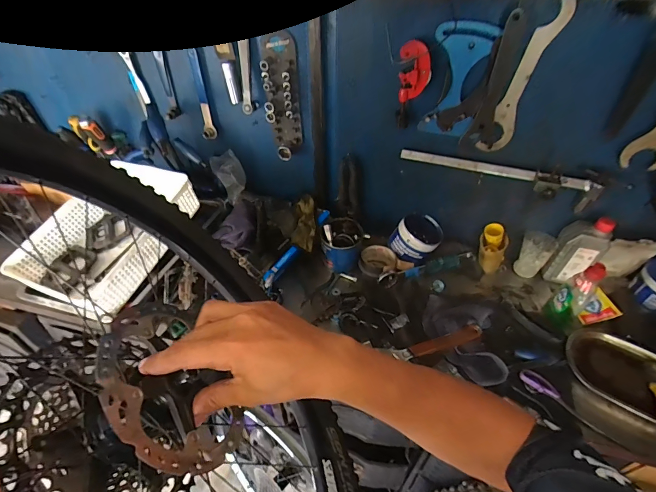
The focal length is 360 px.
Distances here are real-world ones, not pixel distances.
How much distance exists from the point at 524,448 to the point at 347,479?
289mm

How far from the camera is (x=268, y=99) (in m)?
0.759

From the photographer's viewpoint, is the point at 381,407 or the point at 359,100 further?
the point at 359,100

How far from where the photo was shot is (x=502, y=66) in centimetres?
61.0

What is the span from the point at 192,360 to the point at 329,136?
63.0 centimetres

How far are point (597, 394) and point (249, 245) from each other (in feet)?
2.504

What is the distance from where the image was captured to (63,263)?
77.3cm

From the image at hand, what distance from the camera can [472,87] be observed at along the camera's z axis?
65.0 centimetres

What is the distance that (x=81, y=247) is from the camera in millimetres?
795

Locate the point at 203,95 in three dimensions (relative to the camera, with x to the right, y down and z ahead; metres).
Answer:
(-0.277, -0.334, 0.800)

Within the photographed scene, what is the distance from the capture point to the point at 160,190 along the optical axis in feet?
2.481

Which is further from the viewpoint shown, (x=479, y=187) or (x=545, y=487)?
(x=479, y=187)

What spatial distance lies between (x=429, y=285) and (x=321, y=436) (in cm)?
41.7

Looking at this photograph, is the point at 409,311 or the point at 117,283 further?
the point at 409,311

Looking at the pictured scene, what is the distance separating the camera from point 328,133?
802 mm

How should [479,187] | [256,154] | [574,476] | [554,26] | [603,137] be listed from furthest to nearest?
1. [256,154]
2. [479,187]
3. [603,137]
4. [554,26]
5. [574,476]

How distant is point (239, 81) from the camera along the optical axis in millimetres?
740

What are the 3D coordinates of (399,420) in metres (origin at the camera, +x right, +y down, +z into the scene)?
(0.066, 0.161, 0.331)

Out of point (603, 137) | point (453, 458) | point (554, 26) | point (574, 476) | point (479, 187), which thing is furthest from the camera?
point (479, 187)

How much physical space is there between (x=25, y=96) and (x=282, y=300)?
845 mm

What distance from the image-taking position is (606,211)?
2.669 ft

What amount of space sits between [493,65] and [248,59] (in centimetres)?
45.3

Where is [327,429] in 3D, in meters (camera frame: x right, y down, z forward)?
(0.000, 0.287, 0.564)
